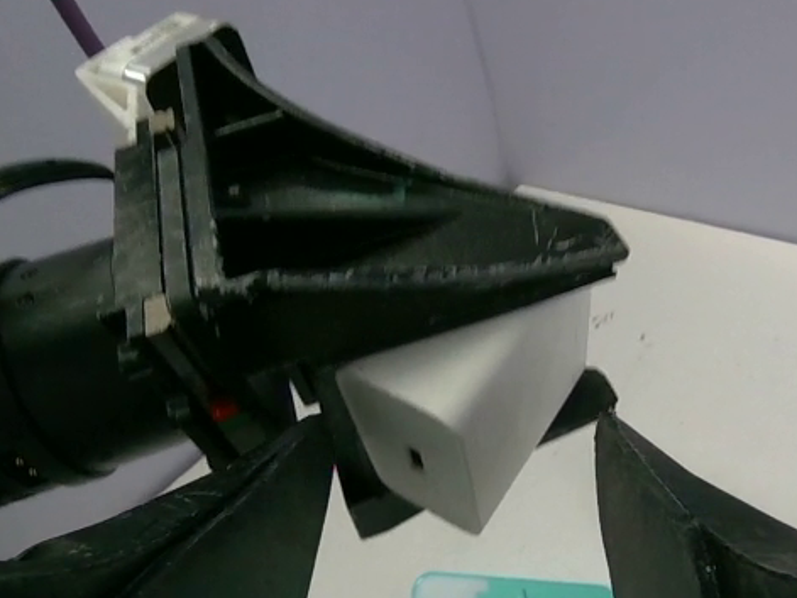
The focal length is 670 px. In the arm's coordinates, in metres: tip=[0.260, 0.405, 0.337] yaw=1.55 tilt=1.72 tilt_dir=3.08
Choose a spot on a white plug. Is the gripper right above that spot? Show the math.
White plug: pixel (454, 409)
Spot straight below the gripper: (460, 433)
Error right in the picture ≈ 0.005 m
Error up in the picture ≈ -0.012 m (measured parallel to the ground, though from here the point appears above the landing spot)
Picture right, in the arm's axes = (cos(yaw), sin(yaw)) = (cos(1.55), sin(1.55)) = (0.021, 1.000)
Picture up, in the arm's axes = (-sin(yaw), cos(yaw)) = (-1.000, 0.021)
Move = error right × picture right + error up × picture up = 0.005 × (0.021, 1.000) + (-0.012) × (-1.000, 0.021) = (0.012, 0.005) m
Target = tip + move = (0.260, 0.405) + (0.012, 0.005) = (0.272, 0.410) m
Length of the move = √(0.012² + 0.005²) = 0.013 m
Lined up (within 0.02 m)? 0.013 < 0.02, so yes
